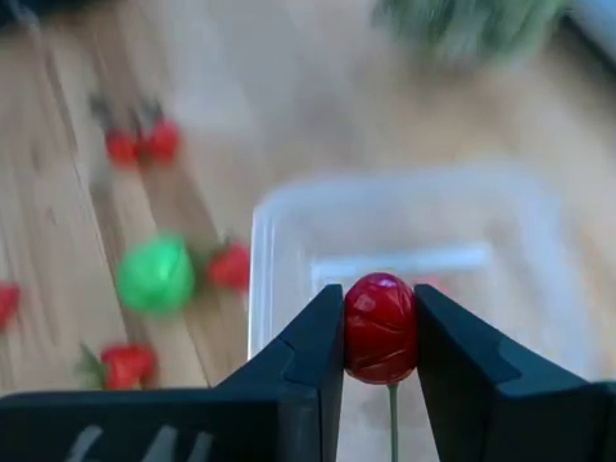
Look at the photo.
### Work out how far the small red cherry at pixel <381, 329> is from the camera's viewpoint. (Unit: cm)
9.5cm

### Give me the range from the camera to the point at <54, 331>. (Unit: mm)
319mm

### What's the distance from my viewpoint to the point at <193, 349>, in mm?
294mm

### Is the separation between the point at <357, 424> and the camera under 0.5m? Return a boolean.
true

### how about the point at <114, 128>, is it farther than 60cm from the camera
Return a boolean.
false

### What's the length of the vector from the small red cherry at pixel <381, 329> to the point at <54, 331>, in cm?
30.6cm

